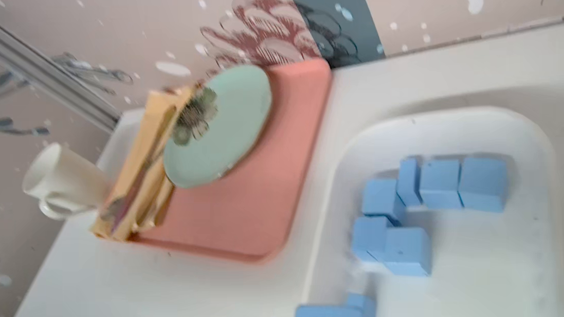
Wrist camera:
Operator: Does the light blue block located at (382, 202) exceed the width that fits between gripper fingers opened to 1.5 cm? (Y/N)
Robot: Y.
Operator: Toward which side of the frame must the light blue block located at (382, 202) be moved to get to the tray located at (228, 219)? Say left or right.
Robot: Left.
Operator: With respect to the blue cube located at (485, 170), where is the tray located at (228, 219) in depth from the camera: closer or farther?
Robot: Farther.
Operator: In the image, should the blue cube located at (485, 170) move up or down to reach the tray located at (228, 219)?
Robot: Down.
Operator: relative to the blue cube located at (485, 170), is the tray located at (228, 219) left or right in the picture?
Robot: Left.
